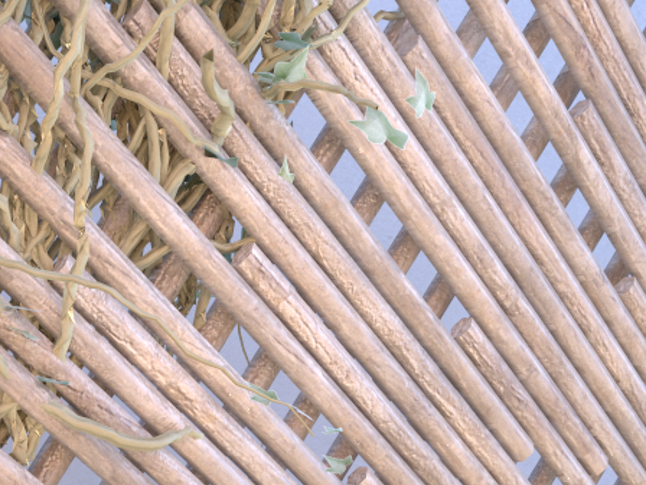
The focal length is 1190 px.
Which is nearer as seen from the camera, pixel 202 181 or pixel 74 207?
pixel 74 207

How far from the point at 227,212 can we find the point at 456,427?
0.40 metres

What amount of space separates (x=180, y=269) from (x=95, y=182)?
0.40ft

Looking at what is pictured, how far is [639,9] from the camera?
361cm

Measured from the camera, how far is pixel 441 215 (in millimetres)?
1594

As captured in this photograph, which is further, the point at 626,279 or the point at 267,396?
the point at 626,279

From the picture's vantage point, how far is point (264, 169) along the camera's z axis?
1.43 meters

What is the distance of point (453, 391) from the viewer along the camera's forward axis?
159cm

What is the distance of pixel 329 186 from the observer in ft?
4.87

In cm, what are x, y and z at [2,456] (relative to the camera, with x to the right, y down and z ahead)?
(-32, 19, 121)

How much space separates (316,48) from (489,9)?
249 millimetres

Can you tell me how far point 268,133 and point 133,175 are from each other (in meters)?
0.18

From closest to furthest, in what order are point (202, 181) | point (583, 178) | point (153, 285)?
point (153, 285) < point (202, 181) < point (583, 178)

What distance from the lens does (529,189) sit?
168 cm

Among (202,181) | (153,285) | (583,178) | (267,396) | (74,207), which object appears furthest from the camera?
(583,178)

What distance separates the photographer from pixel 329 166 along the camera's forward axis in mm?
1565

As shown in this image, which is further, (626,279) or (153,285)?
(626,279)

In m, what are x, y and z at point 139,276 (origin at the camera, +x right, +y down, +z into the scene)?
(-0.19, 0.03, 1.33)

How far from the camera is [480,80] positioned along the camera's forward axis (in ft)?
5.35

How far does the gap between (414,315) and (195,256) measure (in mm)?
312

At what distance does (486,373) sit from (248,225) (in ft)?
1.28

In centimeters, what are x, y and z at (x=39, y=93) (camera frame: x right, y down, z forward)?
(-27, -13, 129)

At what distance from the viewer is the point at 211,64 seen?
1.23 metres
